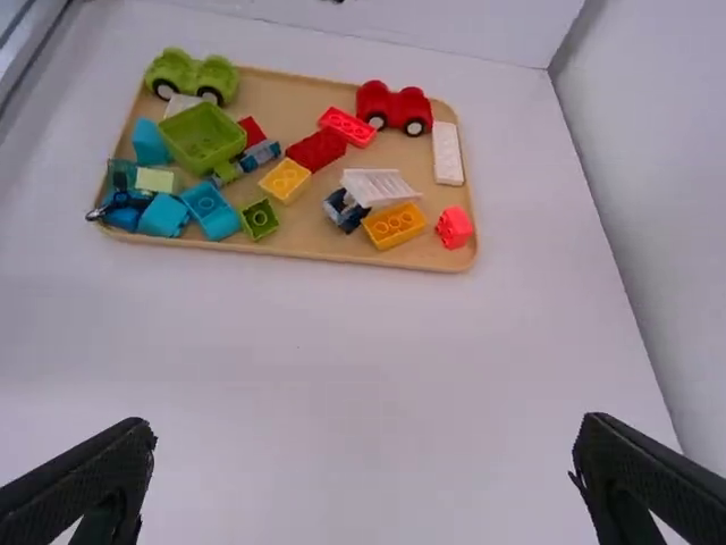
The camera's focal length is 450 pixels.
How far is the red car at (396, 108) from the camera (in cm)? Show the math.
Actual size ≈ 9.2 cm
Opposite edges: (356, 102), (431, 114)
Apparent size = √((431 − 356)² + (114 − 102)²) = 76 px
Depth = focal length × actual size / apparent size = 450 × 9.2 / 76 = 54.5 cm
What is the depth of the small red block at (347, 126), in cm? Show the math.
Actual size ≈ 6.8 cm
Opposite edges: (324, 113), (371, 141)
Apparent size = √((371 − 324)² + (141 − 113)²) = 55 px
Depth = focal length × actual size / apparent size = 450 × 6.8 / 55 = 55.6 cm
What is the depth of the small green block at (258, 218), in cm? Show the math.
Actual size ≈ 3.2 cm
Opposite edges: (251, 204), (266, 235)
Apparent size = √((266 − 251)² + (235 − 204)²) = 34 px
Depth = focal length × actual size / apparent size = 450 × 3.2 / 34 = 42.4 cm
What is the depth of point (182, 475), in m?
0.322
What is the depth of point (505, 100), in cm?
63.9
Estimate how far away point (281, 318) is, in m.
0.400
